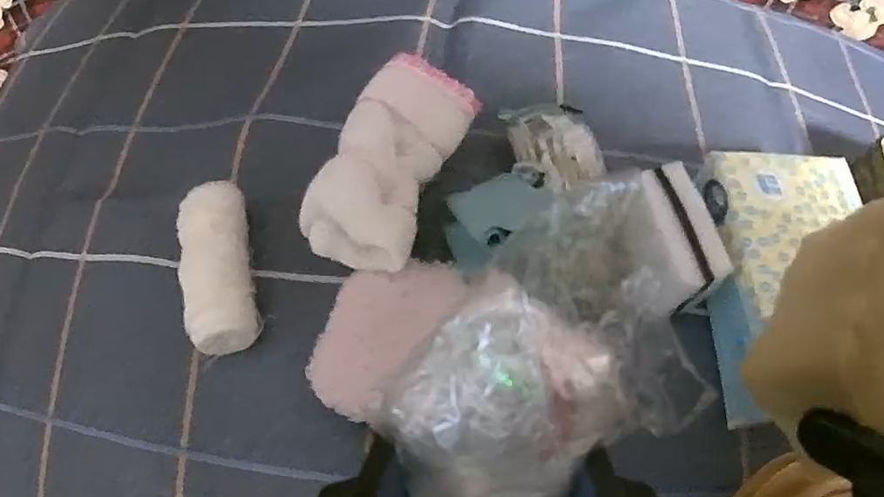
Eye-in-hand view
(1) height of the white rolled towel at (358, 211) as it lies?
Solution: It stands 5.6 centimetres high.
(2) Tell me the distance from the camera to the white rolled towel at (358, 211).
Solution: Roughly 21.1 centimetres.
